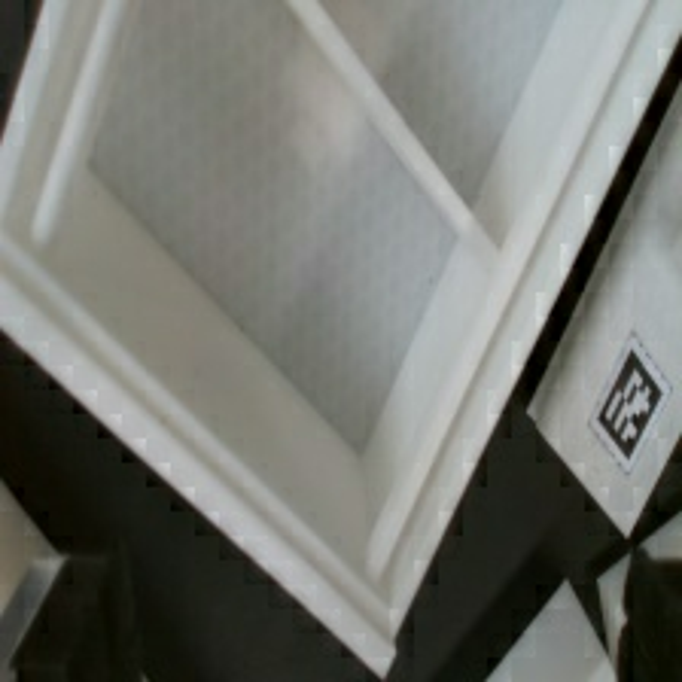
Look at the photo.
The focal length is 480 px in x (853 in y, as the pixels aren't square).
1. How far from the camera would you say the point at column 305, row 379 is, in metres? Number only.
0.182
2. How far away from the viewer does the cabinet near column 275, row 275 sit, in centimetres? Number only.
17.3
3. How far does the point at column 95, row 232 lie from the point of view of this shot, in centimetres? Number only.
13.6
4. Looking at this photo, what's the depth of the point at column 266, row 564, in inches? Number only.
4.7
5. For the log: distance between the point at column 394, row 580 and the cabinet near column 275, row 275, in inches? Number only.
2.9
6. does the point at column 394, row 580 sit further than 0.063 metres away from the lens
yes
